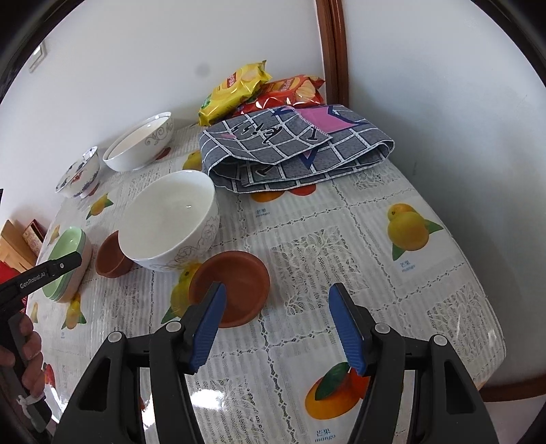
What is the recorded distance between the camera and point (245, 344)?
6.47 inches

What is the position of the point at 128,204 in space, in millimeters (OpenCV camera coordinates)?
(-275, -54, 316)

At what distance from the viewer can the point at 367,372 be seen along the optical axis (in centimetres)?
6.0

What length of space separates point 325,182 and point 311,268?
121mm

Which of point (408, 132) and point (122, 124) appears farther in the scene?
point (122, 124)

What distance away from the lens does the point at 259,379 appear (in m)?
0.144

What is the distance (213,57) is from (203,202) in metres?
0.444

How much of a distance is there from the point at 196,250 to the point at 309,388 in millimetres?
157

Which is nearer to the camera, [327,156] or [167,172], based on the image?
[327,156]

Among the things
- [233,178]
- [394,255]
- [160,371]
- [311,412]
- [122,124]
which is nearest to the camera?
[160,371]

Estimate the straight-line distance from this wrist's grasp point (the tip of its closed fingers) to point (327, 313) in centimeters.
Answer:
6.8

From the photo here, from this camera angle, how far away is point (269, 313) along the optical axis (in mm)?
178

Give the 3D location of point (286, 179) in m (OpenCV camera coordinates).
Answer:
(0.011, -0.066, 0.252)

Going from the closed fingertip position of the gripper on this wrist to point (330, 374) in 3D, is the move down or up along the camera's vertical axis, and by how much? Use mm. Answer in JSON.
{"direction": "down", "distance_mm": 78}

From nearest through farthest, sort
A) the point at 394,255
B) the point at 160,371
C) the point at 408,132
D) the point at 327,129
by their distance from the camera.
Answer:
1. the point at 160,371
2. the point at 394,255
3. the point at 327,129
4. the point at 408,132

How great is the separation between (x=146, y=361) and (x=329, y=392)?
14.0cm

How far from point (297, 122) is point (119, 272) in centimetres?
33.5

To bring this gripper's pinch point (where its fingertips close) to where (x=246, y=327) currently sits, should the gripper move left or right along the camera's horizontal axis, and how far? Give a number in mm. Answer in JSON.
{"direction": "left", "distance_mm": 29}

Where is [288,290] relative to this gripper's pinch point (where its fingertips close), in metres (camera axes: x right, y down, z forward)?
(0.009, 0.016, 0.059)

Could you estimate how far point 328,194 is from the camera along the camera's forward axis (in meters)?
0.251

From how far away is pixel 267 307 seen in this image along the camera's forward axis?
0.182 metres

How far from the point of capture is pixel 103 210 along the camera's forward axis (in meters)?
0.326

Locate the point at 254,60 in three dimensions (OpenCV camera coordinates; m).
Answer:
(-0.061, -0.452, 0.412)

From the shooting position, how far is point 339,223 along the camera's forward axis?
223mm

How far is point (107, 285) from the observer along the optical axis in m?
0.219

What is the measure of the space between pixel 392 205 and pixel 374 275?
0.327ft

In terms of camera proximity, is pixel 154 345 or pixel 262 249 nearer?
pixel 154 345
